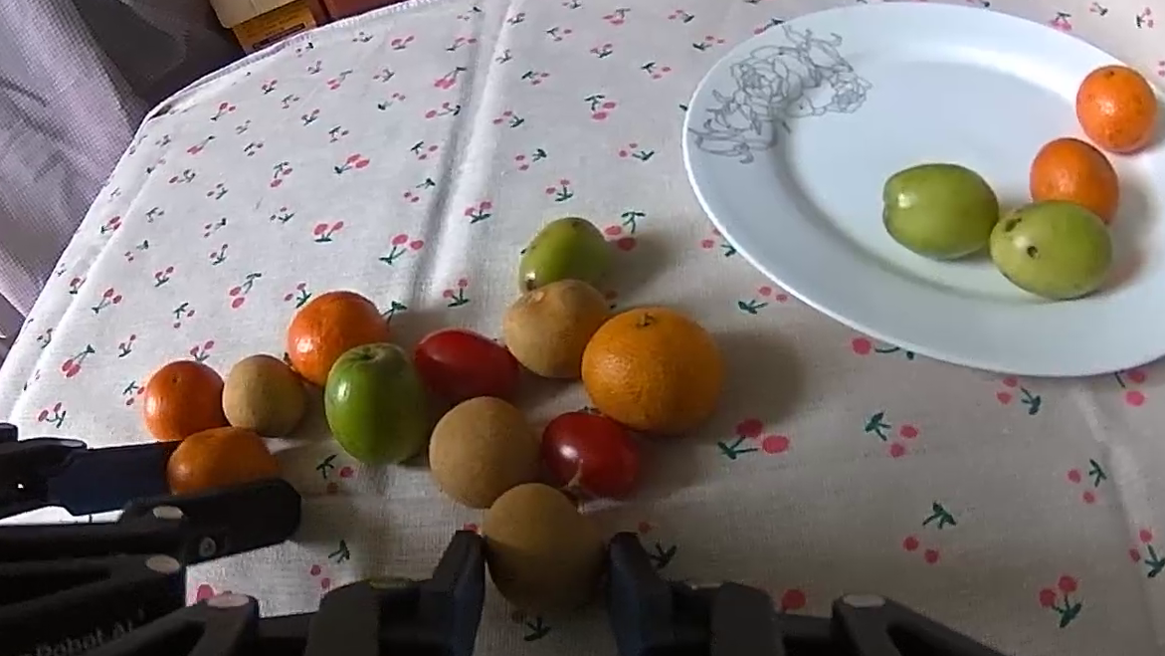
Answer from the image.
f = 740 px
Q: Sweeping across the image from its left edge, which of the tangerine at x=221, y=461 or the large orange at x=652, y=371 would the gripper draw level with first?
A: the tangerine
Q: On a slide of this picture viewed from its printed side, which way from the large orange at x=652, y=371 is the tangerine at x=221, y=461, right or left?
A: left
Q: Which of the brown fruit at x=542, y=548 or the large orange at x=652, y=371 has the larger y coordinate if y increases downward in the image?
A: the brown fruit
